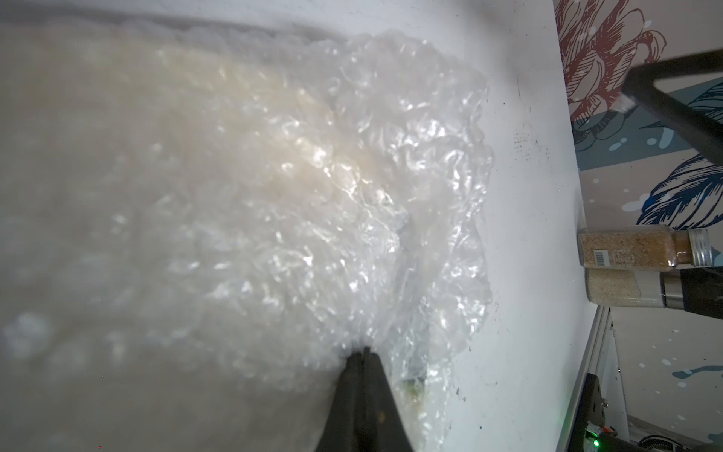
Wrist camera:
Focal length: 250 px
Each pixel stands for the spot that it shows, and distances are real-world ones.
Prompt: The spot at column 277, row 78 is how far from the spot at column 574, row 346?
Response: 42.3 cm

Prompt: The spot at column 502, row 78 is how far from the spot at column 162, row 179?
Response: 26.6 cm

Prompt: The spot at column 493, row 199 is how far from the spot at column 639, row 369?
Response: 59.2 cm

Prompt: Is it the case that the spot at column 639, row 369 lies farther from the camera than the spot at column 277, row 78?
Response: yes

Prompt: Work out which of the spot at column 502, row 78 and the spot at column 162, row 179 is closer to the camera.
Response: the spot at column 162, row 179

Prompt: Give the depth of the spot at column 493, row 199 relative to the camera.
Response: 19.8 cm

Prompt: What's the depth of the spot at column 574, row 346 in this frame?
Response: 31.7 cm

Prompt: I want to know how far the spot at column 466, row 365 is from the camera.
Response: 15.7 cm

